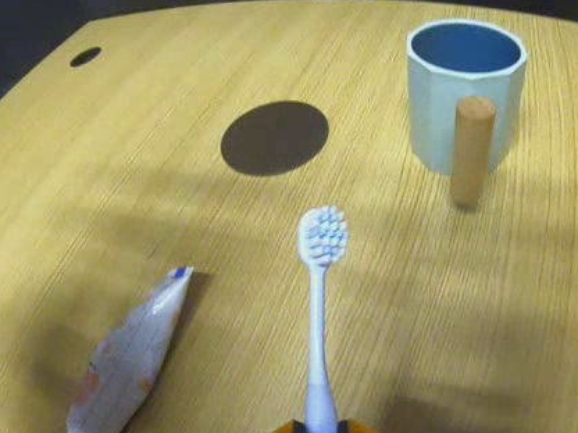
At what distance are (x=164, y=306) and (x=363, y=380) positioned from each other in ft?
0.403

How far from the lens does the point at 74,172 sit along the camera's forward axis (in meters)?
0.407

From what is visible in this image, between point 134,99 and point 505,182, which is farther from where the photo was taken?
point 134,99

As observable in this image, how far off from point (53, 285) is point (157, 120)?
0.204 meters

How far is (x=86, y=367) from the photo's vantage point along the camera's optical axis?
10.56 inches

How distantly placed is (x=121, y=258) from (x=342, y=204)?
0.165 meters

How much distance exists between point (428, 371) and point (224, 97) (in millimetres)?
328

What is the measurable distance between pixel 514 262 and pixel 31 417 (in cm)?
33.9

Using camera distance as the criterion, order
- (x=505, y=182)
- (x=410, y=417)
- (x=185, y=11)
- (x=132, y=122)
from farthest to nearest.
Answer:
(x=185, y=11) → (x=132, y=122) → (x=505, y=182) → (x=410, y=417)

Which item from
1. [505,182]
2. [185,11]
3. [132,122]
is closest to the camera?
[505,182]

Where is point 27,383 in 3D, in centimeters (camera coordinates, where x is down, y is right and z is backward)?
(12.9, -19.0, -26.8)

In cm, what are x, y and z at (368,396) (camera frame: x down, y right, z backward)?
(10.5, 4.2, -21.8)

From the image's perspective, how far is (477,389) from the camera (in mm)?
206

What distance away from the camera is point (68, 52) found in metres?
0.642

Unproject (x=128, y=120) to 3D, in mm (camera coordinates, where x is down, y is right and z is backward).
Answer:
(-116, -162, -440)

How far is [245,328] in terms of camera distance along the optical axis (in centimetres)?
26.2

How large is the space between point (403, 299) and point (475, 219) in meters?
0.078

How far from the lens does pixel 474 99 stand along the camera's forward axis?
22.6 centimetres

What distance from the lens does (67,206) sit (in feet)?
1.237

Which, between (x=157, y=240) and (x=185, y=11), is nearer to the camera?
(x=157, y=240)

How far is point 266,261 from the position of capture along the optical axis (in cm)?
28.9

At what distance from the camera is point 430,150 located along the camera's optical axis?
0.970 feet

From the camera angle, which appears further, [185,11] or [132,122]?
[185,11]
